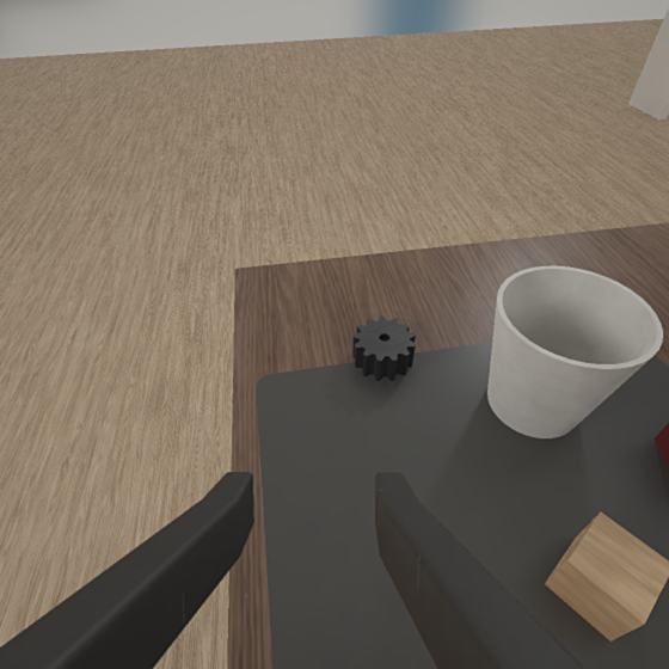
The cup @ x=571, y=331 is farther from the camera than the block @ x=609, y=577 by 0.10 m.
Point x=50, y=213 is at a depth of 1.81 m.
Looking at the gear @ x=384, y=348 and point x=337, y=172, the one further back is point x=337, y=172.
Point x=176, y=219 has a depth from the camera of 1.75 m.
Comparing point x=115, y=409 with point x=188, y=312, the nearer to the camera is point x=115, y=409.
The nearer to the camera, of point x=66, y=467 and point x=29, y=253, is point x=66, y=467.
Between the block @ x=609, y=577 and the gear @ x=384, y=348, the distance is 0.18 m.
